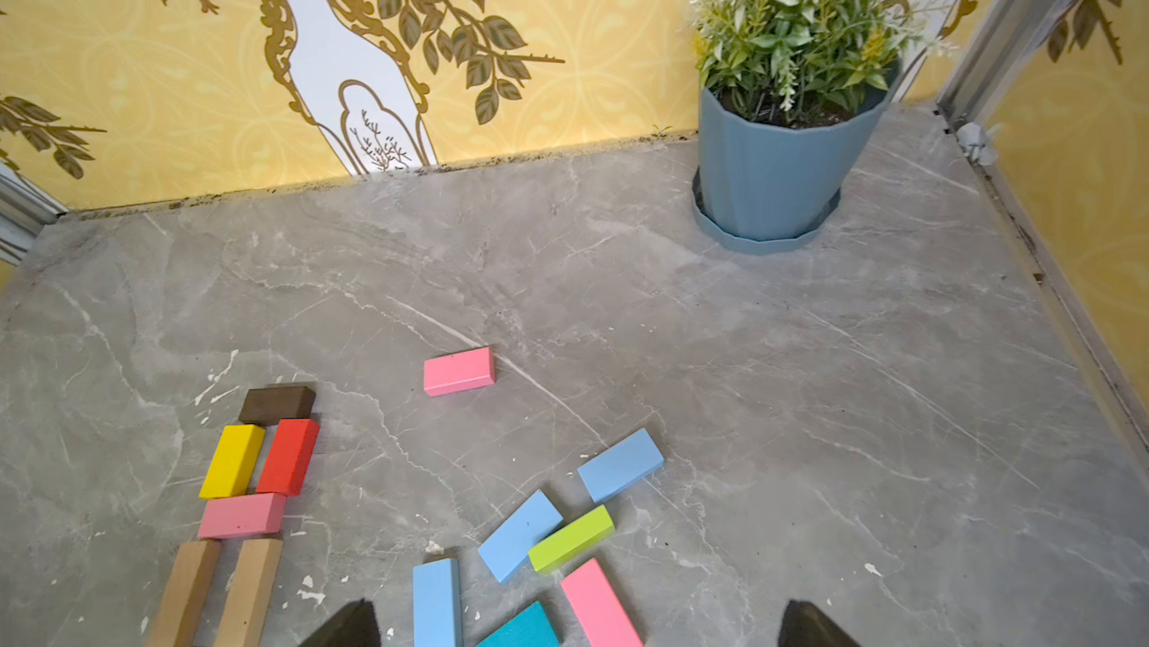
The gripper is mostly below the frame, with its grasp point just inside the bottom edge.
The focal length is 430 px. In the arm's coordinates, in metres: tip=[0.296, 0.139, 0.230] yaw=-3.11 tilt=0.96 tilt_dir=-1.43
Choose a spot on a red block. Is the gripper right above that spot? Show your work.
Red block: at (289, 456)
Going straight down, the gripper lands at: (618, 626)
Gap right in the image ≈ -0.271 m
Gap up in the image ≈ 0.114 m
Image right, in the arm's axes = (cos(yaw), sin(yaw)) = (cos(-3.11), sin(-3.11)) = (-1.000, -0.032)
Image up, in the arm's axes = (-sin(yaw), cos(yaw)) = (0.032, -1.000)
Move = gap right * image right + gap up * image up = -0.271 * (-1.000, -0.032) + 0.114 * (0.032, -1.000) = (0.275, -0.105) m
Target = tip + move = (0.296, 0.139) + (0.275, -0.105) = (0.571, 0.034) m
Length of the move = sqrt(0.275^2 + (-0.105)^2) = 0.294 m
Lined up (within 0.02 m)? 0.294 >= 0.02, so no
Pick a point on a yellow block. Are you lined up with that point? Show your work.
Yellow block: at (232, 459)
Going straight down, the gripper lands at: (618, 626)
Gap right in the image ≈ -0.325 m
Gap up in the image ≈ 0.112 m
Image right, in the arm's axes = (cos(yaw), sin(yaw)) = (cos(-3.11), sin(-3.11)) = (-1.000, -0.032)
Image up, in the arm's axes = (-sin(yaw), cos(yaw)) = (0.032, -1.000)
Move = gap right * image right + gap up * image up = -0.325 * (-1.000, -0.032) + 0.112 * (0.032, -1.000) = (0.329, -0.102) m
Target = tip + move = (0.296, 0.139) + (0.329, -0.102) = (0.625, 0.037) m
Length of the move = sqrt(0.329^2 + (-0.102)^2) = 0.344 m
Lined up (within 0.02 m)? 0.344 >= 0.02, so no
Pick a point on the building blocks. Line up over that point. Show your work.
Building blocks: at (242, 516)
Going straight down, the gripper lands at: (618, 626)
Gap right in the image ≈ -0.299 m
Gap up in the image ≈ 0.068 m
Image right, in the arm's axes = (cos(yaw), sin(yaw)) = (cos(-3.11), sin(-3.11)) = (-1.000, -0.032)
Image up, in the arm's axes = (-sin(yaw), cos(yaw)) = (0.032, -1.000)
Move = gap right * image right + gap up * image up = -0.299 * (-1.000, -0.032) + 0.068 * (0.032, -1.000) = (0.301, -0.058) m
Target = tip + move = (0.296, 0.139) + (0.301, -0.058) = (0.597, 0.081) m
Length of the move = sqrt(0.301^2 + (-0.058)^2) = 0.307 m
Lined up already (within 0.02 m)? 0.307 >= 0.02, so no
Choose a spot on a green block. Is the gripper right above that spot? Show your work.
Green block: at (570, 538)
Going straight down, the gripper lands at: (618, 626)
Gap right in the image ≈ -0.029 m
Gap up in the image ≈ 0.049 m
Image right, in the arm's axes = (cos(yaw), sin(yaw)) = (cos(-3.11), sin(-3.11)) = (-1.000, -0.032)
Image up, in the arm's axes = (-sin(yaw), cos(yaw)) = (0.032, -1.000)
Move = gap right * image right + gap up * image up = -0.029 * (-1.000, -0.032) + 0.049 * (0.032, -1.000) = (0.031, -0.048) m
Target = tip + move = (0.296, 0.139) + (0.031, -0.048) = (0.327, 0.091) m
Length of the move = sqrt(0.031^2 + (-0.048)^2) = 0.057 m
Lined up (within 0.02 m)? 0.057 >= 0.02, so no
